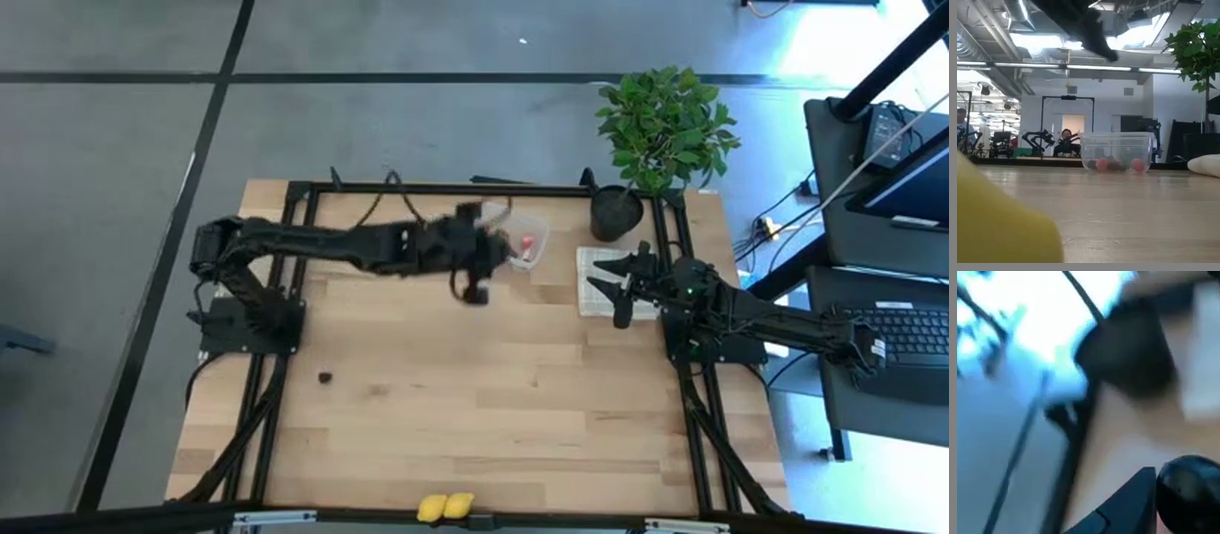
Depth estimate for the spot at 1008,341, please. Use metres. Roughly is fine.
=> The spot at 1008,341 sits about 2.9 metres away.
5 metres — is the spot at 957,318 closer than that to the camera?
=> Yes
Between the spot at 1154,479 and the spot at 1166,285, what's the distance, in metres? Roughly is fine.
=> I'd say 0.5 metres.
If I'm looking through this camera, how far away is the spot at 1041,357, in metres? Roughly is fine.
=> The spot at 1041,357 sits about 2.5 metres away.
When you look at this photo, can you tell me which of the two, the spot at 1038,290 or the small dark round berry @ 1197,501, is positioned farther away from the camera that took it?
=> My answer is the spot at 1038,290.
Need depth of the spot at 1007,387 from the camera. Use metres. Roughly is fine.
=> Close to 2.5 metres.
